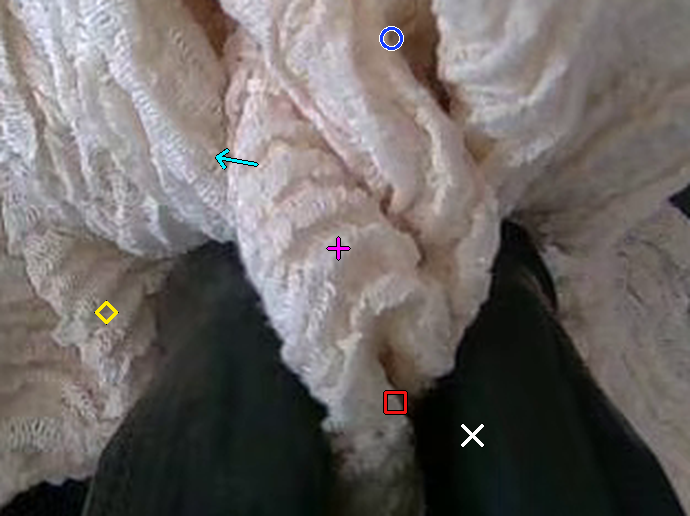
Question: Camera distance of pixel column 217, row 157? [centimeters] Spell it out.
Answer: seven centimetres

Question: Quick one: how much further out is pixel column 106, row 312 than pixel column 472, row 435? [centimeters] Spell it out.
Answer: three centimetres

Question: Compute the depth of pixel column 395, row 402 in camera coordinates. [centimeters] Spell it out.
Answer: six centimetres

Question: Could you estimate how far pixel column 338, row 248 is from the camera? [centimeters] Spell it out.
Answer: six centimetres

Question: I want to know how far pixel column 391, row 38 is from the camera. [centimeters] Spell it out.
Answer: six centimetres

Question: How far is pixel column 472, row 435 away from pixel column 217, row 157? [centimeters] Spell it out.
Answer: three centimetres

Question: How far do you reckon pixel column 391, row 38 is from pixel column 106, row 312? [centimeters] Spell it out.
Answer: four centimetres

